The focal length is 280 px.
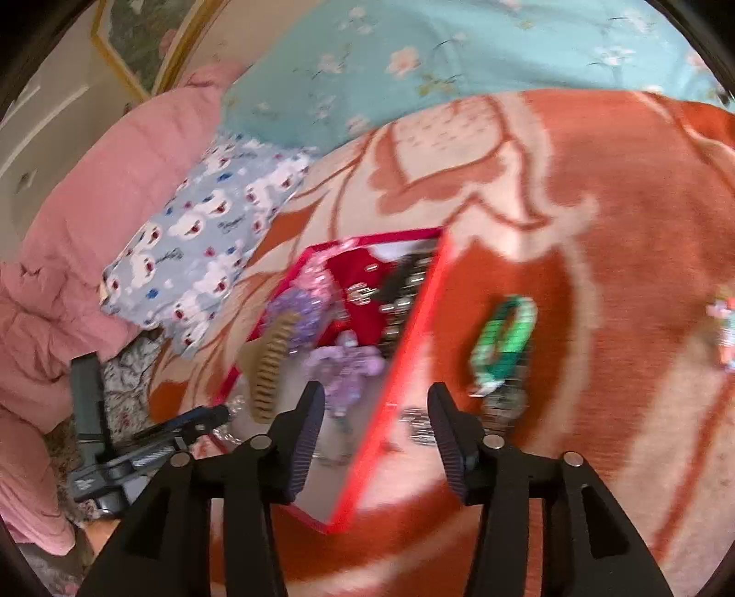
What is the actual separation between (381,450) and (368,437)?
3.3 cm

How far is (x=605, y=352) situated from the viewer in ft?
0.473

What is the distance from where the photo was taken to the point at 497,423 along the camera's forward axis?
0.169 m

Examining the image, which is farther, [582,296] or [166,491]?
[582,296]

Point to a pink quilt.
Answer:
(92, 230)

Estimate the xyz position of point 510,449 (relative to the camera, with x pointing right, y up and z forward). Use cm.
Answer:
(4.1, -4.0, 7.1)

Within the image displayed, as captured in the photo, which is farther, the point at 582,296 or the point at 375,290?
the point at 375,290

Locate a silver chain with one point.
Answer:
(418,423)

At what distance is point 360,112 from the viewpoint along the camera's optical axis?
0.462m

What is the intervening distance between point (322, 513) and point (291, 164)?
671 millimetres

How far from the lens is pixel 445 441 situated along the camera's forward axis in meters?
0.089

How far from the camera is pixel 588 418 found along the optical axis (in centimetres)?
12.7

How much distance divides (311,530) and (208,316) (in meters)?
0.455

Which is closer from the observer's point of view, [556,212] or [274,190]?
[556,212]

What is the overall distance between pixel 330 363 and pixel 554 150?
0.380 metres

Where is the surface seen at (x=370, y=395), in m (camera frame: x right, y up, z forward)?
(-0.002, -0.063, 0.217)

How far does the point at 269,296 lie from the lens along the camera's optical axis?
420 mm

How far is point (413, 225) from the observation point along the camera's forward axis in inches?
13.46

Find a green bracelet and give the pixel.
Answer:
[503, 340]

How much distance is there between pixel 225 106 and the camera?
547 millimetres
